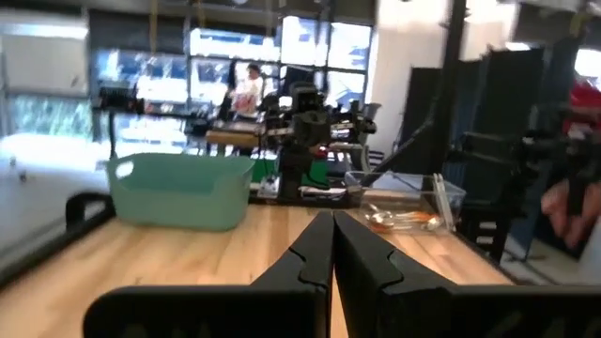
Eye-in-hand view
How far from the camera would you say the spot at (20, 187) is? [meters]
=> Roughly 3.14 metres.
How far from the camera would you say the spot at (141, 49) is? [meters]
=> Roughly 4.33 metres.
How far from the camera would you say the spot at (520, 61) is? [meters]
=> Roughly 2.67 metres.
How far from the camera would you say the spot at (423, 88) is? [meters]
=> Roughly 4.21 metres.
